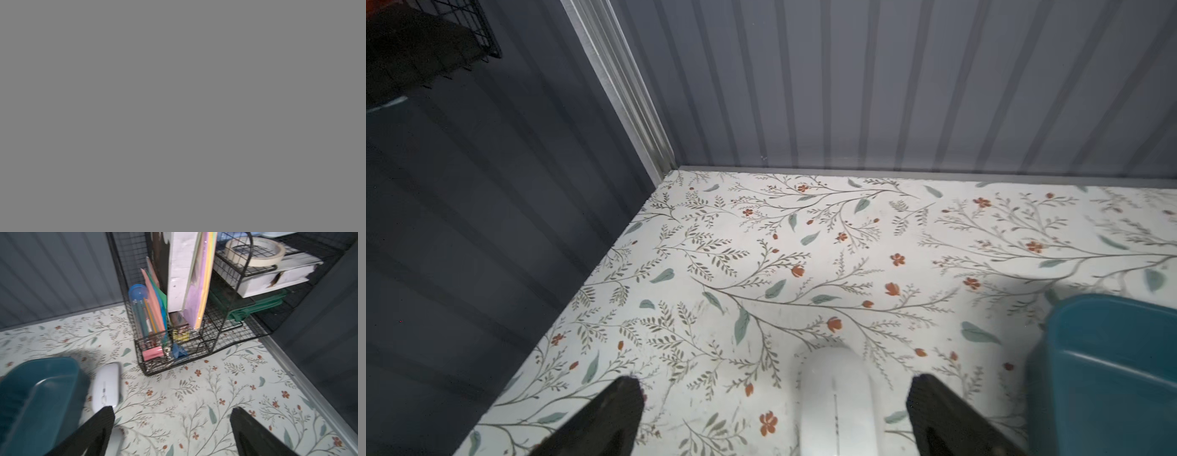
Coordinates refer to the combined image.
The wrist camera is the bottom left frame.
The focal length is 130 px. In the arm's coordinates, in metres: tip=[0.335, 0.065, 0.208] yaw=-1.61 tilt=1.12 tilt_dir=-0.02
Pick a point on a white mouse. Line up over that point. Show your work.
White mouse: pixel (106, 387)
Going straight down, the gripper lands at: (179, 434)
Gap right in the picture ≈ -0.167 m
Gap up in the picture ≈ 0.081 m
Picture right, in the arm's axes = (cos(yaw), sin(yaw)) = (cos(-1.61), sin(-1.61)) = (-0.039, -0.999)
Picture up, in the arm's axes = (-sin(yaw), cos(yaw)) = (0.999, -0.039)
Move = gap right · picture right + gap up · picture up = -0.167 · (-0.039, -0.999) + 0.081 · (0.999, -0.039) = (0.087, 0.164) m
New position = tip + move = (0.335, 0.065) + (0.087, 0.164) = (0.422, 0.229) m
Distance to move = √(0.087² + 0.164²) = 0.186 m
Lined up before the move (within 0.02 m)? 0.186 ≥ 0.02, so no
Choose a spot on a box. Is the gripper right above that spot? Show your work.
Box: pixel (38, 396)
Going straight down, the gripper lands at: (179, 434)
Gap right in the picture ≈ -0.337 m
Gap up in the picture ≈ 0.066 m
Picture right, in the arm's axes = (cos(yaw), sin(yaw)) = (cos(-1.61), sin(-1.61)) = (-0.039, -0.999)
Picture up, in the arm's axes = (-sin(yaw), cos(yaw)) = (0.999, -0.039)
Move = gap right · picture right + gap up · picture up = -0.337 · (-0.039, -0.999) + 0.066 · (0.999, -0.039) = (0.079, 0.334) m
New position = tip + move = (0.335, 0.065) + (0.079, 0.334) = (0.414, 0.399) m
Distance to move = √(0.079² + 0.334²) = 0.343 m
Lined up (within 0.02 m)? 0.343 ≥ 0.02, so no
